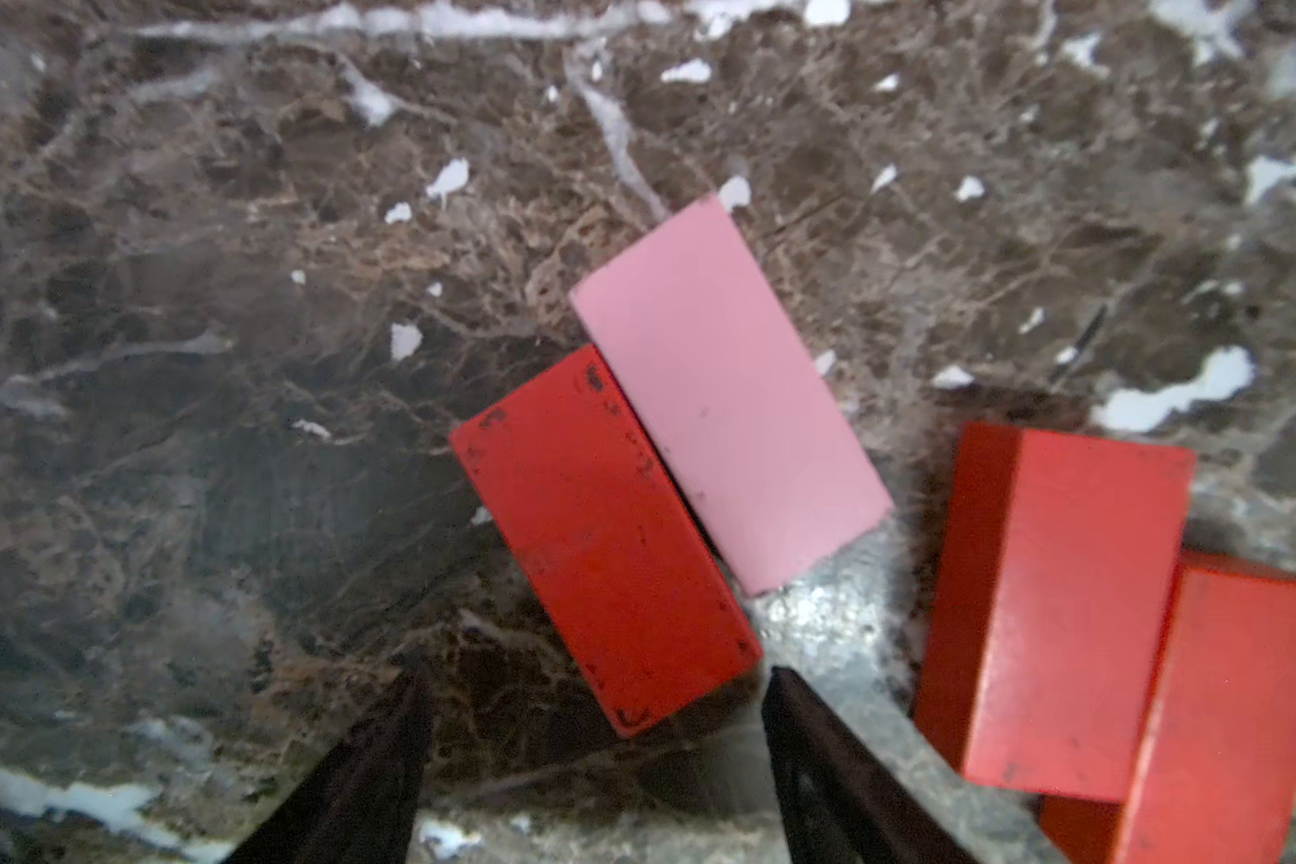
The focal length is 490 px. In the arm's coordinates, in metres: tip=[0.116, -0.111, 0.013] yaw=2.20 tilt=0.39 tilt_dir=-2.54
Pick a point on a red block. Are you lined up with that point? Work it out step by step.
Red block: at (555, 452)
Where the gripper would land: (594, 694)
Gap right in the picture ≈ -0.007 m
Gap up in the picture ≈ 0.047 m
Picture right, in the arm's axes = (cos(yaw), sin(yaw)) = (cos(2.20), sin(2.20)) = (-0.589, 0.808)
Picture up, in the arm's axes = (-sin(yaw), cos(yaw)) = (-0.808, -0.589)
Move = gap right * picture right + gap up * picture up = -0.007 * (-0.589, 0.808) + 0.047 * (-0.808, -0.589) = (-0.034, -0.033) m
New position = tip + move = (0.116, -0.111) + (-0.034, -0.033) = (0.082, -0.144) m
Length of the move = sqrt((-0.034)^2 + (-0.033)^2) = 0.047 m
Lined up (within 0.02 m)? 0.047 >= 0.02, so no
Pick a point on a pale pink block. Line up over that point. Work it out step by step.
Pale pink block: at (685, 319)
Where the gripper would land: (594, 694)
Gap right in the picture ≈ 0.014 m
Gap up in the picture ≈ 0.067 m
Picture right, in the arm's axes = (cos(yaw), sin(yaw)) = (cos(2.20), sin(2.20)) = (-0.589, 0.808)
Picture up, in the arm's axes = (-sin(yaw), cos(yaw)) = (-0.808, -0.589)
Move = gap right * picture right + gap up * picture up = 0.014 * (-0.589, 0.808) + 0.067 * (-0.808, -0.589) = (-0.062, -0.028) m
New position = tip + move = (0.116, -0.111) + (-0.062, -0.028) = (0.054, -0.139) m
Length of the move = sqrt((-0.062)^2 + (-0.028)^2) = 0.068 m
Lined up before moving (within 0.02 m)? 0.068 >= 0.02, so no
